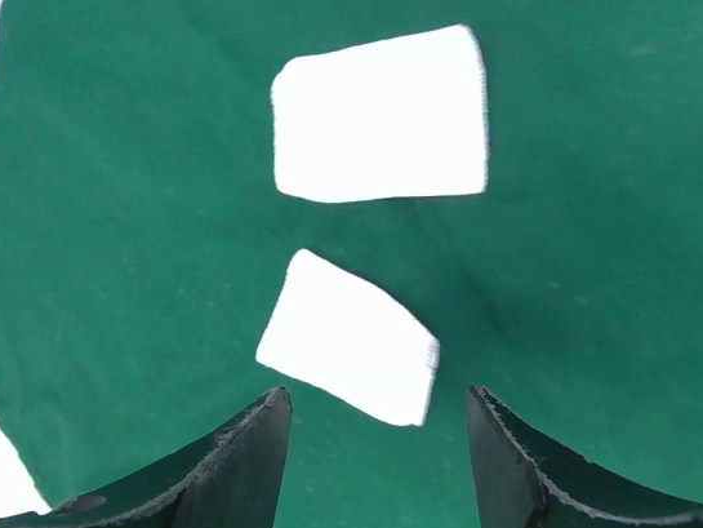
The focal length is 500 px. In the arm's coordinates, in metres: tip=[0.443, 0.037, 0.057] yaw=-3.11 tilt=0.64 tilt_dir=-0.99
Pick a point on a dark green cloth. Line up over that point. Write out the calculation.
Dark green cloth: pixel (623, 283)
Where the gripper would land: (414, 360)
Gap right in the image: about 0.064 m
Gap up in the image: about 0.032 m
Image right, in the arm's axes = (cos(yaw), sin(yaw)) = (cos(-3.11), sin(-3.11)) = (-1.000, -0.032)
Image up, in the arm's axes = (-sin(yaw), cos(yaw)) = (0.032, -1.000)
Move = gap right * image right + gap up * image up = 0.064 * (-1.000, -0.032) + 0.032 * (0.032, -1.000) = (-0.063, -0.034) m
Target = tip + move = (0.443, 0.037) + (-0.063, -0.034) = (0.380, 0.003) m
Distance to move = sqrt((-0.063)^2 + (-0.034)^2) = 0.072 m
Lined up already (within 0.02 m)? 0.072 >= 0.02, so no
